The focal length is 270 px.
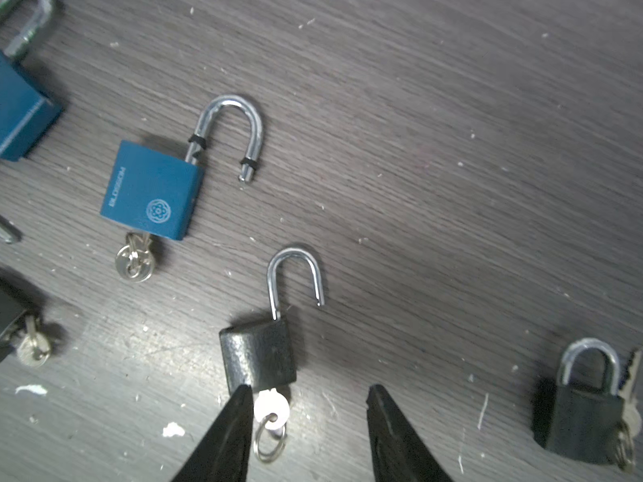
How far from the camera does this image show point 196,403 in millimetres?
133

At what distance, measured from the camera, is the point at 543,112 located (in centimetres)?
13.8

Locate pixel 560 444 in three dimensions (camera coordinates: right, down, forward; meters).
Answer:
(0.107, 0.086, 0.125)

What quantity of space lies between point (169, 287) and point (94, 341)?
0.047 m

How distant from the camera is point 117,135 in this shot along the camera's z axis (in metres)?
0.134

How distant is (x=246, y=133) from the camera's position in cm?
13.5

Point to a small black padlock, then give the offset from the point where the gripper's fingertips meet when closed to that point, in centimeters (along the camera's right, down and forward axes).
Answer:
(258, 358), offset (-2.4, -0.1, 2.8)

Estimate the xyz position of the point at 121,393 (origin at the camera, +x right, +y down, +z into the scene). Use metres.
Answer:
(-0.101, 0.072, 0.132)

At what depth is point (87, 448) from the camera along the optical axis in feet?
0.433

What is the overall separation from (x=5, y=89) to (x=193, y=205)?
9.7cm

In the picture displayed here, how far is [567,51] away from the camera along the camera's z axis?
138 mm

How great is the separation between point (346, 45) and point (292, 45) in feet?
0.089

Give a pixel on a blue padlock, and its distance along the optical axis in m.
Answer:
[2, 105], 0.120 m

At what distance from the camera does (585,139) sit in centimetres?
13.8

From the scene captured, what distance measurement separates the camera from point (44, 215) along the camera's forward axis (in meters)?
0.133

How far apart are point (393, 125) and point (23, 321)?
204 mm
